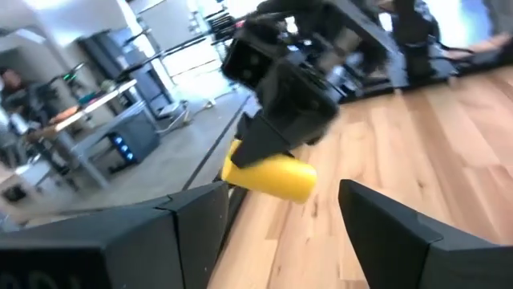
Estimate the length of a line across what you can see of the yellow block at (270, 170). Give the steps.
Real size ~ 2.7 cm
Edges: (263, 191), (275, 156)
Size in pixels = sqrt((275 - 263)**2 + (191 - 156)**2) = 37 px
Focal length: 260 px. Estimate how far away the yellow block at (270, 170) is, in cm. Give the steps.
Distance = focal length * real size / size in pixels = 260 * 2.7 / 37 = 19.0 cm
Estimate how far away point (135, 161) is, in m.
3.249
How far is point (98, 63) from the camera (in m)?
3.687
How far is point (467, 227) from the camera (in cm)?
30.4
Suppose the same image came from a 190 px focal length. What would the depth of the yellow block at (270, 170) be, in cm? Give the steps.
Distance = focal length * real size / size in pixels = 190 * 2.7 / 37 = 13.9 cm
